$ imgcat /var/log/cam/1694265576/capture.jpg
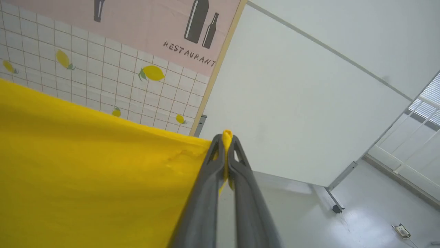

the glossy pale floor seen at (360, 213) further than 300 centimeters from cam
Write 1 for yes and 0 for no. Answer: 0
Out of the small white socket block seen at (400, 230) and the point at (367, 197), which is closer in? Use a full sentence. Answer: The small white socket block seen at (400, 230) and the point at (367, 197) differ in depth, and the closer of them is the small white socket block seen at (400, 230).
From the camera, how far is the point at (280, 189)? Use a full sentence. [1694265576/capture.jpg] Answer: The distance from the camera to the point at (280, 189) comes out to 121 centimeters.
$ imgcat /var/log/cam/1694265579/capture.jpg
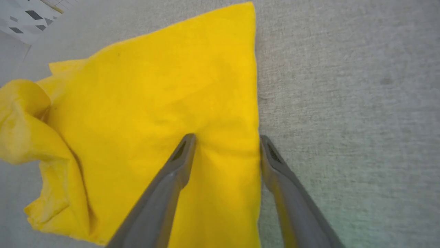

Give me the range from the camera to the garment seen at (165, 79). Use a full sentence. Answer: The depth of the garment seen at (165, 79) is 12 centimeters.
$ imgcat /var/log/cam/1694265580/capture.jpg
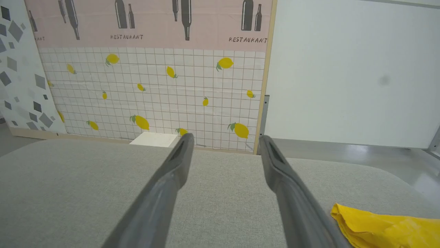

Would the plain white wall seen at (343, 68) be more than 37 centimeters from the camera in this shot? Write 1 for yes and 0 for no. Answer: 1
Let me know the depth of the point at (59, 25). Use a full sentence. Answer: The point at (59, 25) is at a depth of 84 centimeters.
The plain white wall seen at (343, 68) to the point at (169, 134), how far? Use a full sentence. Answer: A straight line from the plain white wall seen at (343, 68) to the point at (169, 134) would be 105 centimeters long.
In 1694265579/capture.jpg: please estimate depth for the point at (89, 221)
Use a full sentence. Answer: Judging by eye, the point at (89, 221) is 13 centimeters from the camera.
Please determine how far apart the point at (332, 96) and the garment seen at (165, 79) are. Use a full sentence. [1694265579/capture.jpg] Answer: The actual distance between the point at (332, 96) and the garment seen at (165, 79) is close to 11 centimeters.
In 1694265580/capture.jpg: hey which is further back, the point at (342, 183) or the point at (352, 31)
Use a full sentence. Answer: Between the point at (342, 183) and the point at (352, 31), the more distant from the lens is the point at (352, 31).
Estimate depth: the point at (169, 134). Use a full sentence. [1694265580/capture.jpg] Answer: The point at (169, 134) lies at roughly 102 centimeters from the camera.
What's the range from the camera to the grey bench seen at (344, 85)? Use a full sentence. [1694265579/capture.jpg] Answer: The estimated depth of the grey bench seen at (344, 85) from the camera is 9 centimeters.
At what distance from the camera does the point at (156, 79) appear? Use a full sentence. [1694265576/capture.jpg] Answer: Relative to the camera, the point at (156, 79) sits at a depth of 59 centimeters.
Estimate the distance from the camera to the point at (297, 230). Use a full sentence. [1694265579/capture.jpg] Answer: Judging by eye, the point at (297, 230) is 5 centimeters from the camera.
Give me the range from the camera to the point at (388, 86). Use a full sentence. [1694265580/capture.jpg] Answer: Measured from the camera, the point at (388, 86) is 92 centimeters away.
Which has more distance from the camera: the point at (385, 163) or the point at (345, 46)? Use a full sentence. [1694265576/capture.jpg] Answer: Of the point at (345, 46) and the point at (385, 163), the more distant from the viewpoint is the point at (385, 163).
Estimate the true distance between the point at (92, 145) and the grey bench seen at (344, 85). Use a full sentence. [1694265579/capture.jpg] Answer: The distance separating the point at (92, 145) and the grey bench seen at (344, 85) is roughly 18 centimeters.
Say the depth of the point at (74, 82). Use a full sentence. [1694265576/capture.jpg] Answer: Seen from the camera, the point at (74, 82) lies at a depth of 56 centimeters.
